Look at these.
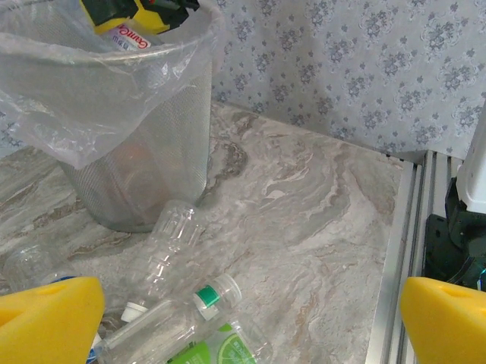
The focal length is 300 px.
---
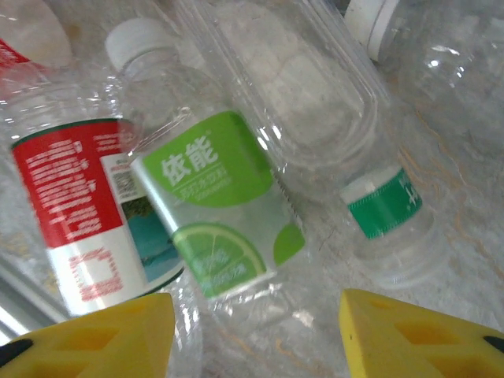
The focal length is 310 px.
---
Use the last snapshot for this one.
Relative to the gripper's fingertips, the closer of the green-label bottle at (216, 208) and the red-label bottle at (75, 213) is the green-label bottle.
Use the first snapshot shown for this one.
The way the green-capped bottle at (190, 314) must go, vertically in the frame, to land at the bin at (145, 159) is up.
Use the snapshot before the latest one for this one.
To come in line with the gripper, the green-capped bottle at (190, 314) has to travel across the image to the right.
